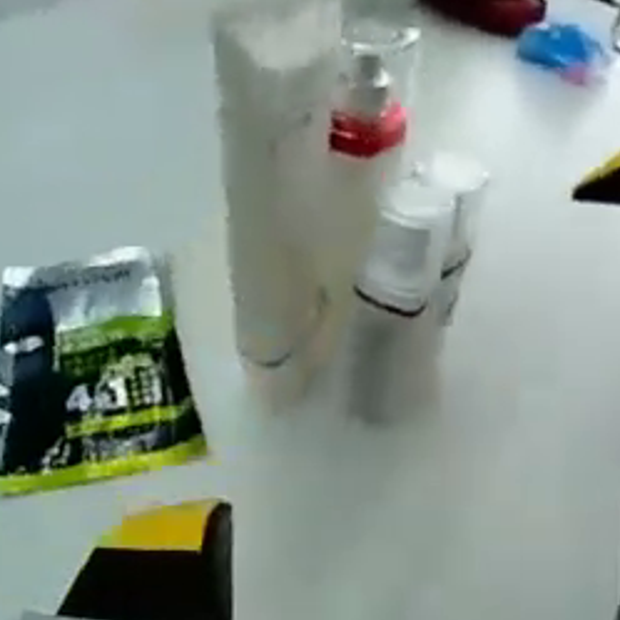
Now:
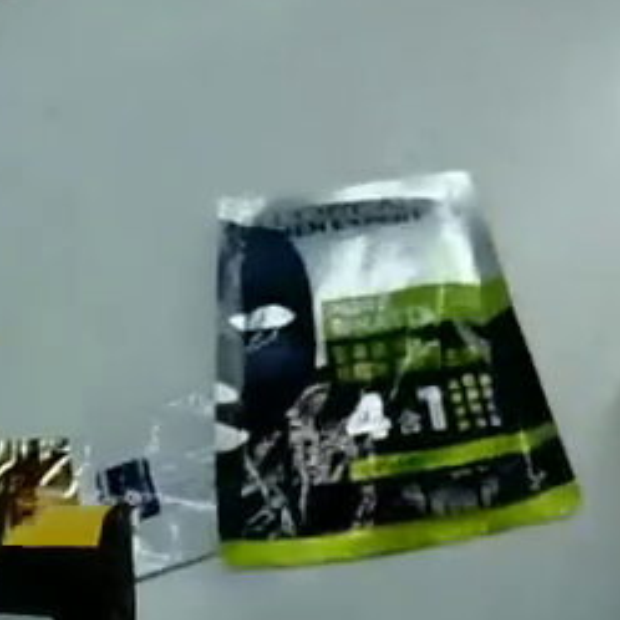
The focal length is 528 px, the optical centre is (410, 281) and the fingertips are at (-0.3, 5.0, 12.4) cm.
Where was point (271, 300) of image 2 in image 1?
[31, 332]
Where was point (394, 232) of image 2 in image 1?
[108, 286]
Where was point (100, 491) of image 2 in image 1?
out of view
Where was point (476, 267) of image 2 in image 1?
[158, 305]
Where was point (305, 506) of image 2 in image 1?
[41, 455]
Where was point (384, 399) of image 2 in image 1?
[89, 388]
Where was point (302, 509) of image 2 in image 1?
[40, 457]
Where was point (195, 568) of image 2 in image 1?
out of view
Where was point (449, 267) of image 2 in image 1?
[138, 306]
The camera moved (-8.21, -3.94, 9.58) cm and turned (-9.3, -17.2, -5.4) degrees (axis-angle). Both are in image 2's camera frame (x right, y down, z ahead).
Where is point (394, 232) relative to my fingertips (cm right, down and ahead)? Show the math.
In image 1: (108, 286)
Lens distortion: too large to triangulate
Depth ≈ 22.7 cm
Right of the camera = (x - centre x) * depth / focal length = (394 - 410) * 22.7 / 528 = -0.7 cm
Down from the camera = (y - centre y) * depth / focal length = (232 - 281) * 22.7 / 528 = -2.1 cm
From the fingertips = (right, down, depth) - fingertips = (-0.7, -2.1, 22.7) - (-0.3, 5.0, 12.4) = (-0.4, -7.1, 10.3) cm
Between the fingers? no
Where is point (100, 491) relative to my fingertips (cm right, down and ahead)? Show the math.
In image 1: out of view, so can't triangulate
Depth ≈ 15.2 cm
Right of the camera ≈ -11.0 cm
Down from the camera ≈ 7.4 cm
From the fingertips = (right, down, depth) - fingertips = (-11.0, 7.4, 15.2) - (-0.3, 5.0, 12.4) = (-10.7, 2.4, 2.8) cm
Between the fingers? no
